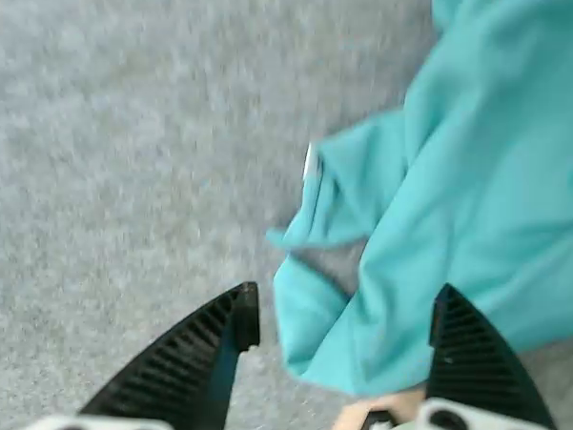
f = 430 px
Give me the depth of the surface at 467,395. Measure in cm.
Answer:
8.5 cm
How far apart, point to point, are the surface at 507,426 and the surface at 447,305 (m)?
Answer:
0.044 m
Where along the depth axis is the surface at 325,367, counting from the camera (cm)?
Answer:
24.4 cm
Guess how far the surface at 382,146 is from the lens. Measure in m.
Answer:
0.238 m
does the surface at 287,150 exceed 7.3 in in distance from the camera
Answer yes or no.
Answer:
yes
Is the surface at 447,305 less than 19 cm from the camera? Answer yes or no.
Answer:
yes
